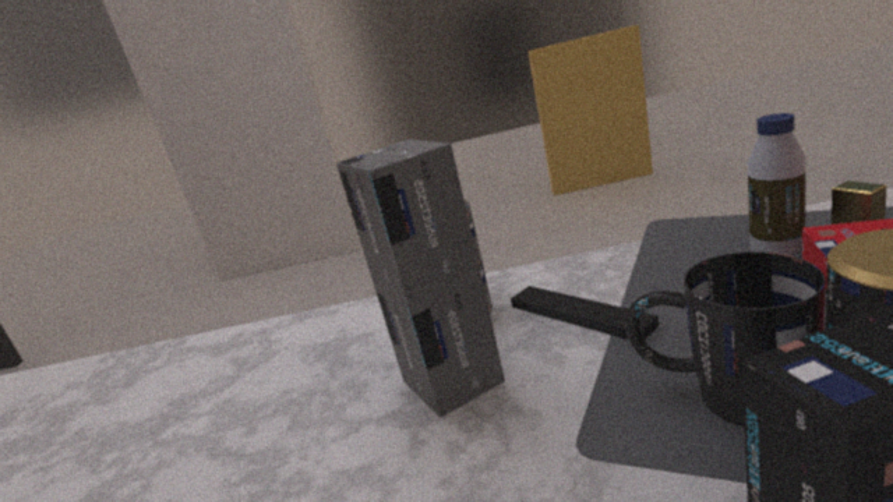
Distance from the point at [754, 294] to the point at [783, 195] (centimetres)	18.8
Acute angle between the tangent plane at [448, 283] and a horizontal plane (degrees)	90
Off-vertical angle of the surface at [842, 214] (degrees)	0
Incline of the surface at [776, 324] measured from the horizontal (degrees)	90
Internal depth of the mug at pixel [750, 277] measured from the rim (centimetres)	8.3
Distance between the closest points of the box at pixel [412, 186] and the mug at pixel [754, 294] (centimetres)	10.0
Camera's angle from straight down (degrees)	69
